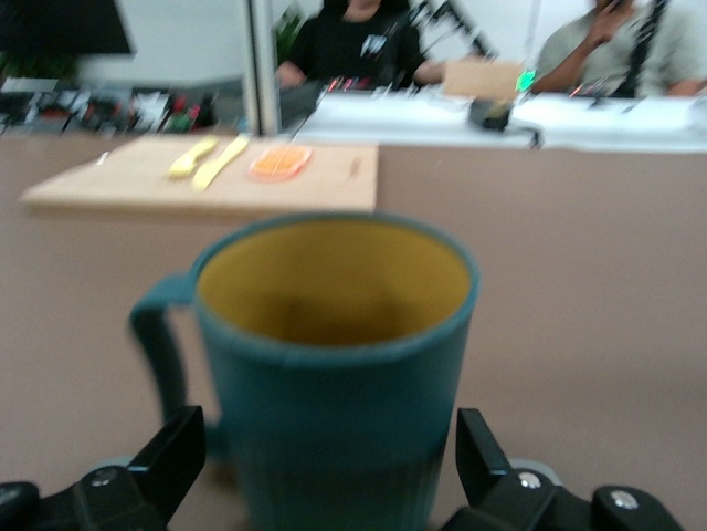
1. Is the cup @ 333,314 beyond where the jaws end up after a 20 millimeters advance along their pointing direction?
no
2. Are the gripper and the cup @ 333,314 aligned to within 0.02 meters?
no
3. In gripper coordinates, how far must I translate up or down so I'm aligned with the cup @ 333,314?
up: 44 millimeters
